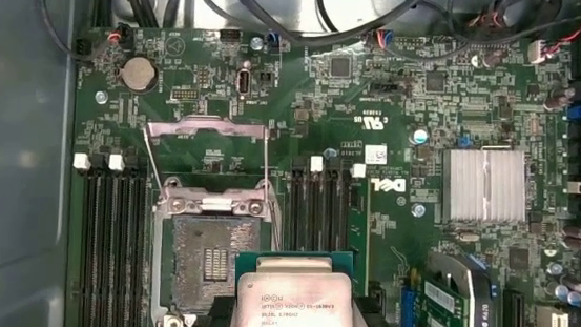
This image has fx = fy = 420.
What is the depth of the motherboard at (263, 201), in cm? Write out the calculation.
Real size ≈ 30.7 cm
Edge pixels: (72, 194), (580, 214)
Apparent size = sqrt((580 - 72)^2 + (214 - 194)^2) = 508 px
Distance from the camera = focal length * real size / apparent size = 420 * 30.7 / 508 = 25.4 cm
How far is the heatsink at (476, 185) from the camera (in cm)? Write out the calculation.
Real size ≈ 4.7 cm
Edge pixels: (444, 185), (525, 185)
Apparent size = 525 - 444 = 81 px
Distance from the camera = focal length * real size / apparent size = 420 * 4.7 / 81 = 24.4 cm
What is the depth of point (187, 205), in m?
0.245
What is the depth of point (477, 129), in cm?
25.3
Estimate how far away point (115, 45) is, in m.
0.257
